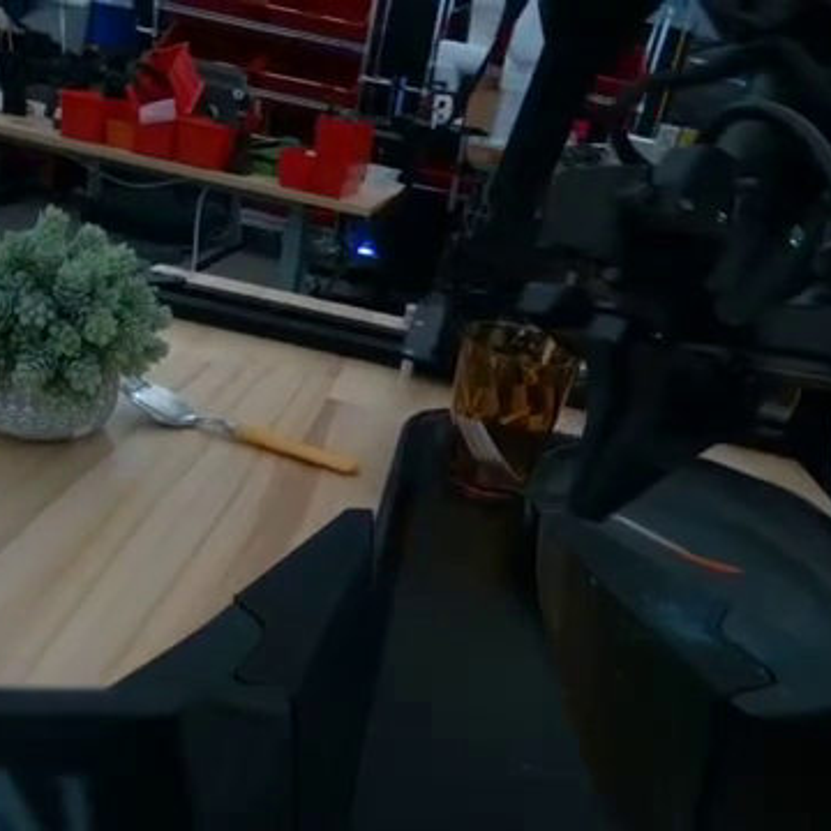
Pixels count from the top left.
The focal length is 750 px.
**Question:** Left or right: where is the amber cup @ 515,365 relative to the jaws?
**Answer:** right

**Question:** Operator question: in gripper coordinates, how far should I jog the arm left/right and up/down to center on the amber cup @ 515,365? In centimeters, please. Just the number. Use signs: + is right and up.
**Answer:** [7, -8]

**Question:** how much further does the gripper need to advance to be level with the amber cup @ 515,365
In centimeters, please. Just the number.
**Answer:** 40

